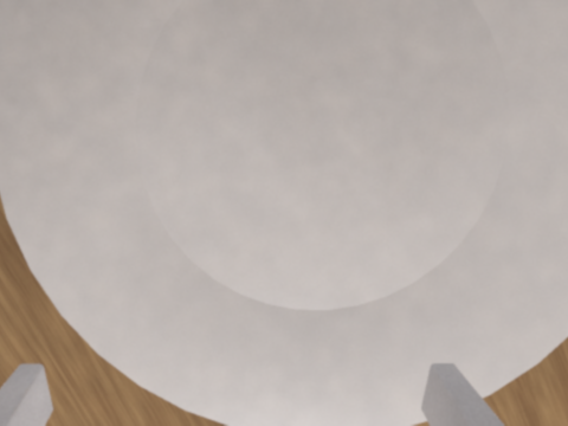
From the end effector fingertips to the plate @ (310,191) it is 8.4 centimeters.
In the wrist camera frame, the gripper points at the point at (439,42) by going up.
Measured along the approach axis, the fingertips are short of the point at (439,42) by 7.9 centimeters.
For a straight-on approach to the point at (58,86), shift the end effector 6.9 centimeters left and 7.6 centimeters up.
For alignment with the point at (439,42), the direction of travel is right.
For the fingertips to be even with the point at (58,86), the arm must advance 7.4 centimeters.
